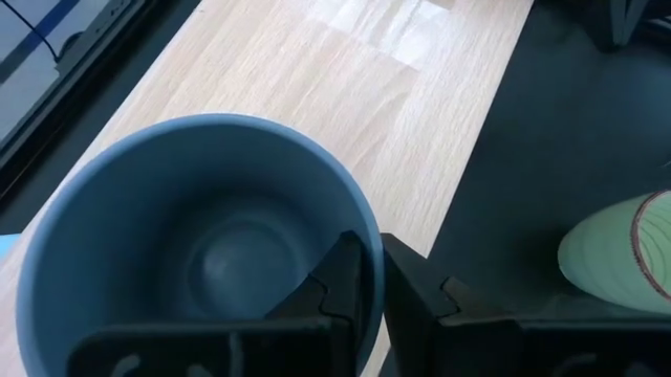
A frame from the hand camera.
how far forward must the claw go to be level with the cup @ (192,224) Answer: about 0.029 m
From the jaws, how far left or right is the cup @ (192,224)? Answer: left by 0.070 m
